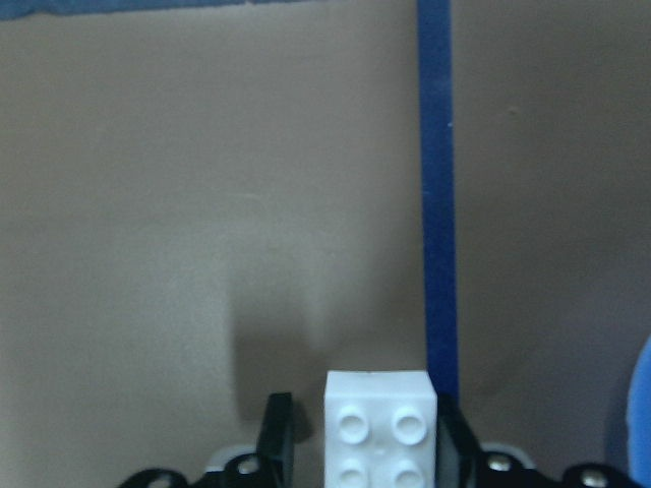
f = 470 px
Checking: how far is pixel (x=308, y=385) from pixel (x=409, y=326)?
A) 4 centimetres
B) 2 centimetres
-> A
Checking: how far is pixel (x=408, y=190) from pixel (x=498, y=195)? Roughly is fine.
-> 3 centimetres
Checking: how far is pixel (x=104, y=123) from pixel (x=402, y=153)?
A) 10 centimetres
B) 22 centimetres
C) 15 centimetres
-> A
What's the z-distance of pixel (x=498, y=195) from the camera?
A) 15 centimetres
B) 53 centimetres
C) 28 centimetres
D) 8 centimetres
-> A
